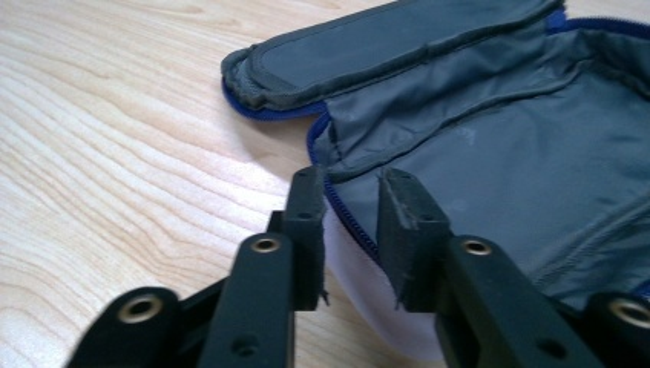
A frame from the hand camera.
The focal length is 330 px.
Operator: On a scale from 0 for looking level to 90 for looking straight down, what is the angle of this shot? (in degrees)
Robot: 57 deg
